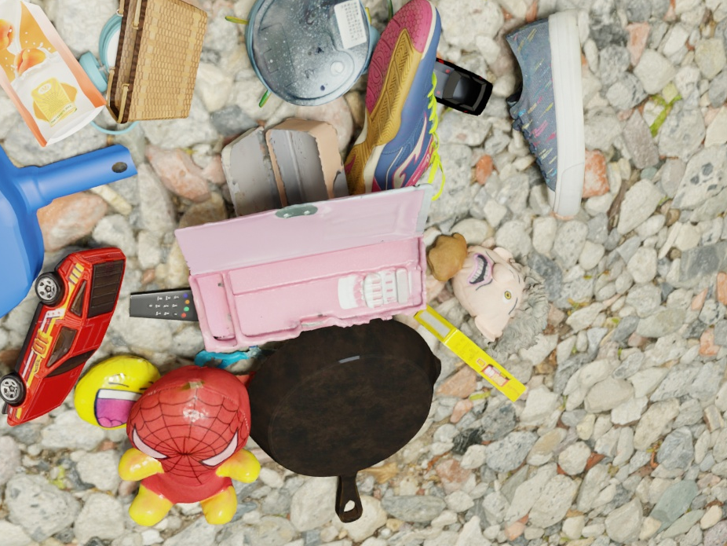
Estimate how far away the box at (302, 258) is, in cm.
68.9
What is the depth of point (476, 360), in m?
0.874
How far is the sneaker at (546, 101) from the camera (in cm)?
80.4
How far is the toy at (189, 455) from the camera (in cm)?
76.8
